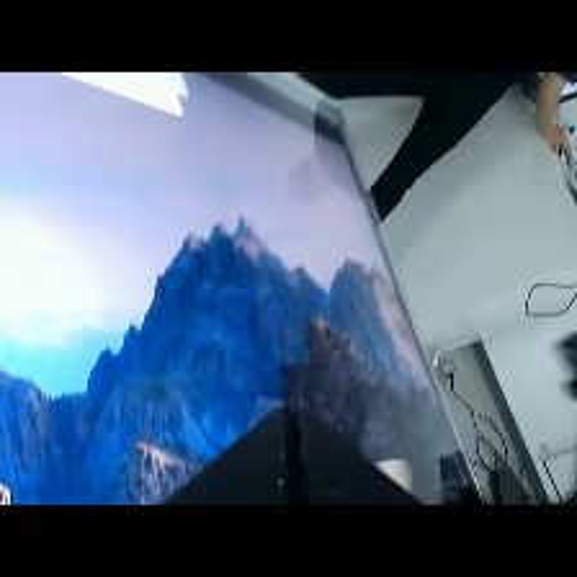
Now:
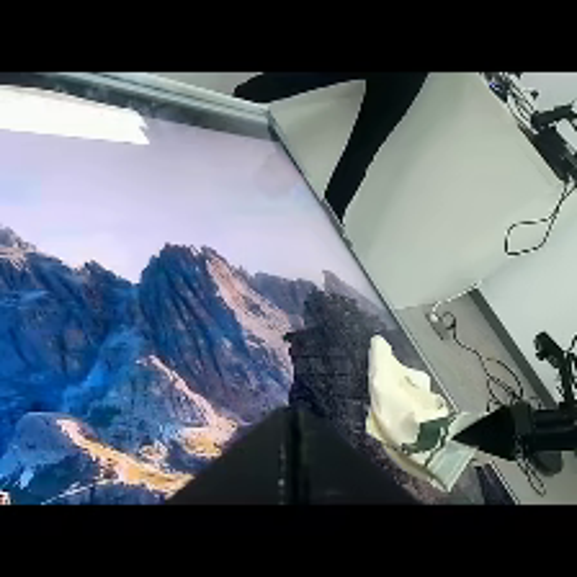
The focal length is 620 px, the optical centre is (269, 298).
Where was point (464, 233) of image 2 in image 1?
[487, 285]
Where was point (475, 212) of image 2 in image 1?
[502, 266]
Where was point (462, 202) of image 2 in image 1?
[492, 253]
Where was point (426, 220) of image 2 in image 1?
[450, 263]
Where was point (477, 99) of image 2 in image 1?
[531, 152]
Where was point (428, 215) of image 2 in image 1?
[454, 259]
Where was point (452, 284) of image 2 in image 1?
[459, 333]
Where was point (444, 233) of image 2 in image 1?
[466, 280]
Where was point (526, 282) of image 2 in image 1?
[534, 345]
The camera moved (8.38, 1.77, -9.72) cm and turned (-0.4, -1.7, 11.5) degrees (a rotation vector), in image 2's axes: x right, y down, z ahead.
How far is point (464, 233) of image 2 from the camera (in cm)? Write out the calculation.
Same point in image 1: (487, 285)
Lens distortion: small
Corrected for the turn = (487, 285) rotated by (0.4, 1.7, -11.5) degrees = (500, 235)
Parallax in x = 500 - 464 = 36 px
Pixels from centre = 500 - 269 = 231 px
Depth = (focal length · move right - pixels from centre · move ahead) / parallax = (620 · 8.38 - 231 · (-9.72)) / 36 = (5195.6 - (-2245.32)) / 36 = 7440.92 / 36 = 206.7 cm
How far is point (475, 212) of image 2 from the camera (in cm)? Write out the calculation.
Same point in image 1: (502, 266)
Lens distortion: small
Corrected for the turn = (502, 266) rotated by (0.4, 1.7, -11.5) degrees = (512, 213)
Parallax in x = 512 - 475 = 37 px
Pixels from centre = 512 - 269 = 243 px
Depth = (focal length · move right - pixels from centre · move ahead) / parallax = (620 · 8.38 - 243 · (-9.72)) / 37 = (5195.6 - (-2361.96)) / 37 = 7557.56 / 37 = 204.3 cm
